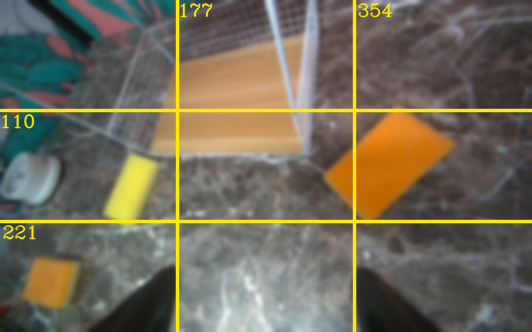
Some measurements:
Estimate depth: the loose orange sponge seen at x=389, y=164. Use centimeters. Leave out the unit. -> 20.6
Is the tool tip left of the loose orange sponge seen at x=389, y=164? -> Yes.
